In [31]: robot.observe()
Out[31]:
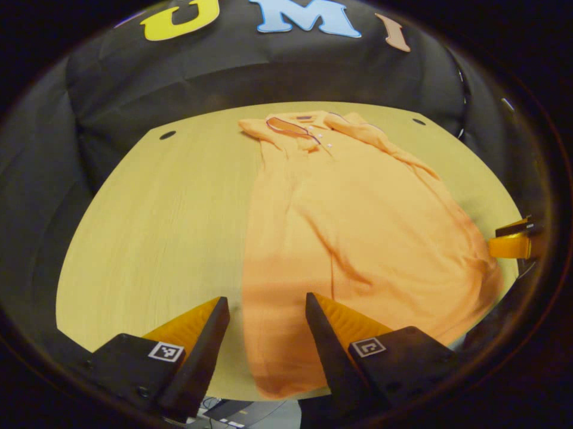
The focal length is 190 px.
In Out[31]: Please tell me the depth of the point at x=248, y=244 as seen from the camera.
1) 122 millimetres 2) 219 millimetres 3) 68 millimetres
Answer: 2
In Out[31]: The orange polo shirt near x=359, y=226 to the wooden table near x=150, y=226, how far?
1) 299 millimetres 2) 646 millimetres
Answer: 1
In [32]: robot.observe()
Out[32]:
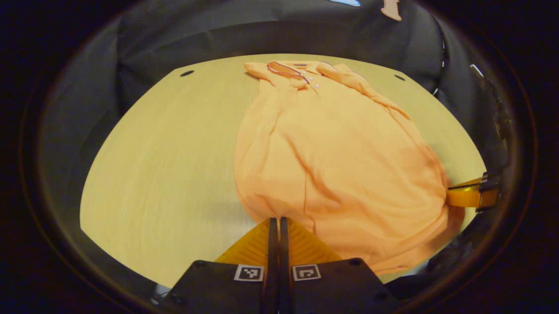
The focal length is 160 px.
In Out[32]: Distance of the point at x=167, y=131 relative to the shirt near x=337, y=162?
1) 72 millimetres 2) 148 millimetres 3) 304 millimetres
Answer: 3
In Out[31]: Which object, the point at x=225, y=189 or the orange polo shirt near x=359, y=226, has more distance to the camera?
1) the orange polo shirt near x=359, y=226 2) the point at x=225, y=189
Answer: 2
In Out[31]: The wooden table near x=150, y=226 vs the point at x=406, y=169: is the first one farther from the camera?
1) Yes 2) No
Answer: 2
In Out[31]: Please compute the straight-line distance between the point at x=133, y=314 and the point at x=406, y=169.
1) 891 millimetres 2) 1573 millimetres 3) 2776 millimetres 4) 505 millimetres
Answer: 4
